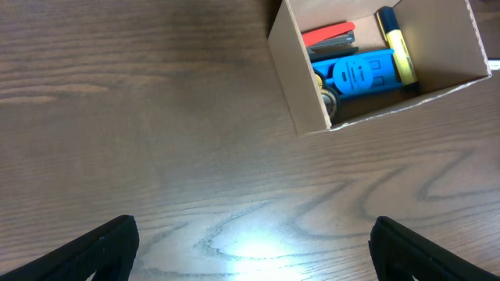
Q: Which way, and how far, should the hand shift sideways to be centered on the black cap at (386, 12)? Report lengths in cm.
A: right by 18.1
Q: Depth reading at the black cap at (386, 12)? Report lengths in cm. Just the number.
A: 33.9
Q: In the robot's wrist image, does the tool tip move up or down to aim at the black cap at (386, 12)?
A: up
